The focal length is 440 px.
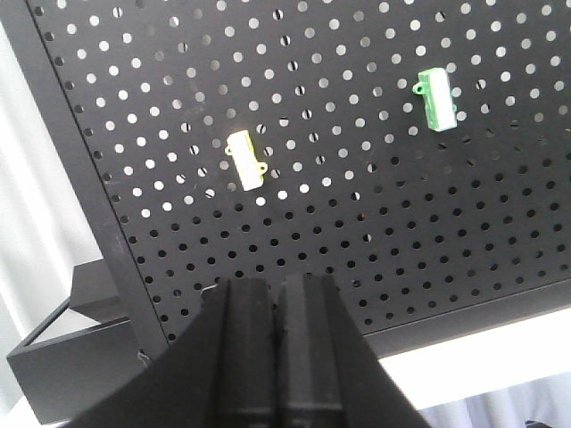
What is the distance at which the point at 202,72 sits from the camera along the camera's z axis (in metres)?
0.277

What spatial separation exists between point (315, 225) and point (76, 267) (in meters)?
0.221

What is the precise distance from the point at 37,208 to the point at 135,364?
2.599 feet

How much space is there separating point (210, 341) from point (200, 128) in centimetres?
21.9

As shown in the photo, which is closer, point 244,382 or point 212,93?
point 244,382

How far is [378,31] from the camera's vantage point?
10.68 inches

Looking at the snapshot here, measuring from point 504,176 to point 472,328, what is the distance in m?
0.112

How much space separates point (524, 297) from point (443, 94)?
0.522 ft

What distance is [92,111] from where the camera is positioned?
28.2 cm

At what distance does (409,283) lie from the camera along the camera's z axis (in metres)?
0.310

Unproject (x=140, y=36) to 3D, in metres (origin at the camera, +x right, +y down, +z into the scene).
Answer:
(-0.083, -0.097, 0.272)

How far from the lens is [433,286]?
31.1cm

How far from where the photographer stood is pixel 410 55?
0.274 meters

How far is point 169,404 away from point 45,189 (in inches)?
42.29

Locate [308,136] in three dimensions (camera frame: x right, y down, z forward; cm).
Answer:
(2.1, -3.7, 28.5)

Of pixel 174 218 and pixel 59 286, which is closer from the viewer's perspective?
pixel 174 218

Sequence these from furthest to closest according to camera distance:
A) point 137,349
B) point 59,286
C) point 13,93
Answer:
1. point 59,286
2. point 13,93
3. point 137,349

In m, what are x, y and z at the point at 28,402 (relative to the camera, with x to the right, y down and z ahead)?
(-0.204, 0.172, 0.364)

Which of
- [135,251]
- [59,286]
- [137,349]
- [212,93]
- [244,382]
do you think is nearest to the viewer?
[244,382]

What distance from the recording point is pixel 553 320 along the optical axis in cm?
31.1

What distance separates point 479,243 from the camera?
0.303 meters

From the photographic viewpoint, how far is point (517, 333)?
0.312m

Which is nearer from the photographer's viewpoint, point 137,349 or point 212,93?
point 212,93
